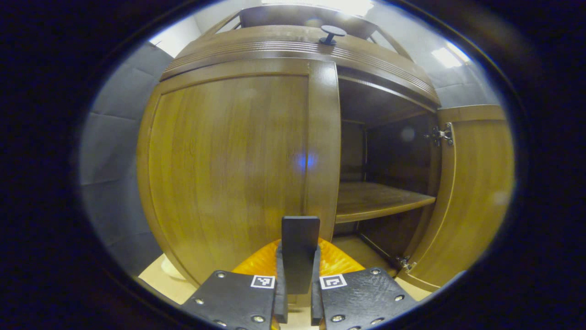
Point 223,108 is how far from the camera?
5.0 in.
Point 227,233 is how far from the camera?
5.2 in.
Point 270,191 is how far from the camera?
5.4 in.
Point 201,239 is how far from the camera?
5.1 in.
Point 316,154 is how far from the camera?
5.4 in.
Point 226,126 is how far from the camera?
5.1 in.
